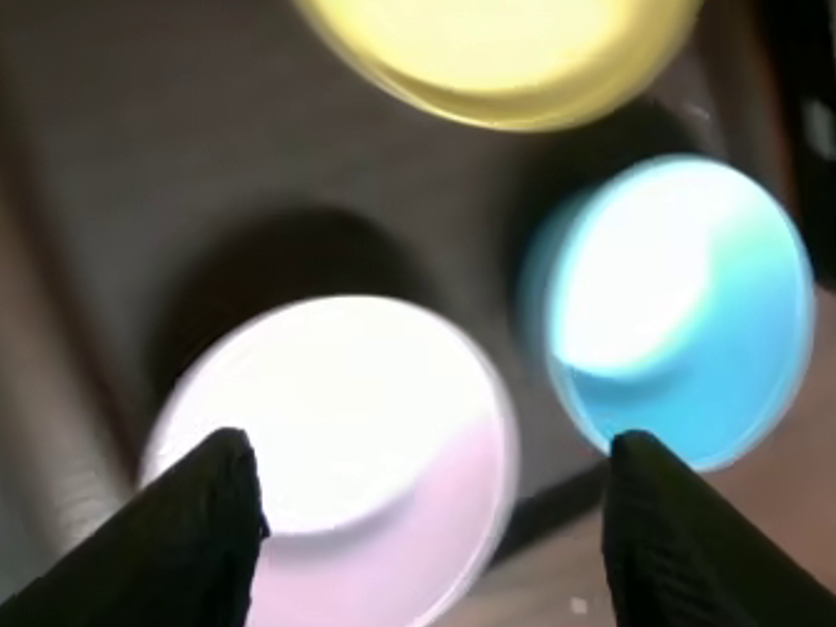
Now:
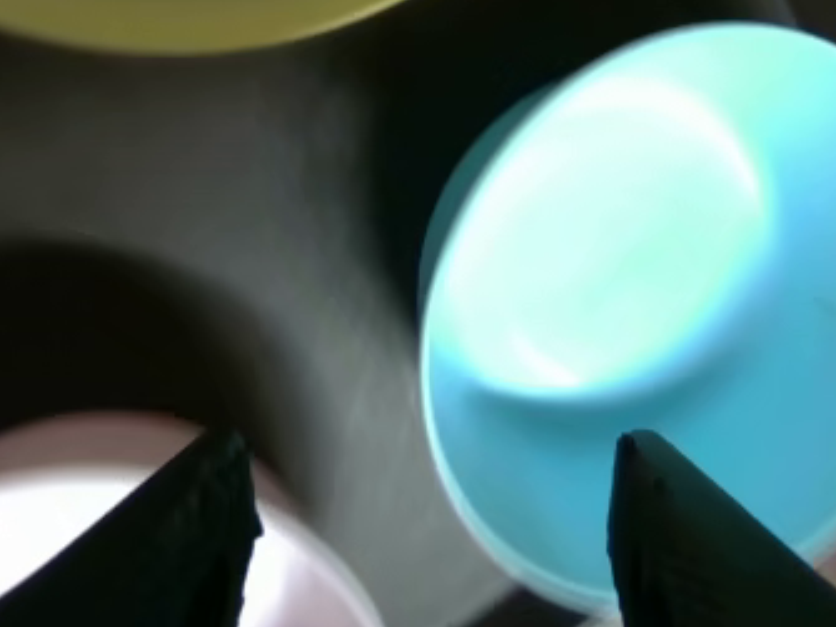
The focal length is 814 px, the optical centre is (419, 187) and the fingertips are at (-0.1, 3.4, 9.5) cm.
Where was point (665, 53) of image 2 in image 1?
[680, 172]
